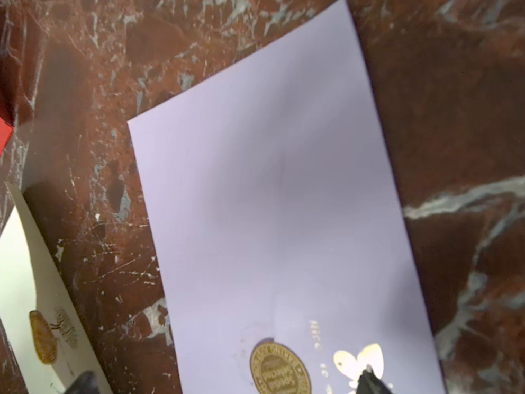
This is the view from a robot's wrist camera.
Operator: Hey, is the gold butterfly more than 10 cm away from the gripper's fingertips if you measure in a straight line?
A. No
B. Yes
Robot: A
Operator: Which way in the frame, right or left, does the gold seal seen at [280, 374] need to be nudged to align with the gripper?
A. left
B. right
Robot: A
